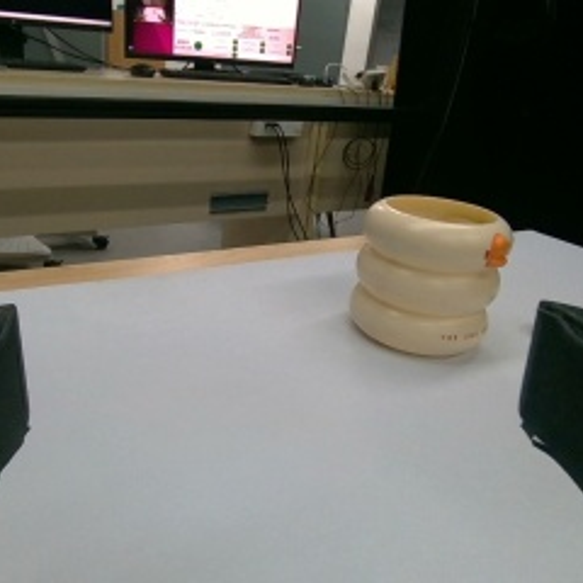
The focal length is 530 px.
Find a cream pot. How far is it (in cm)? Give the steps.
Position in the image: (431, 275)
Endpoints: (359, 262), (499, 290)
Span in the image = √((499 − 359)² + (290 − 262)²) = 143 px
Physical span ≈ 9.8 cm
Distance = focal length × physical span / span in the image = 530 × 9.8 / 143 = 36.3 cm
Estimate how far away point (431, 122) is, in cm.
149.6
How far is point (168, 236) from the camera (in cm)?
239.7
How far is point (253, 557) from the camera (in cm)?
21.8
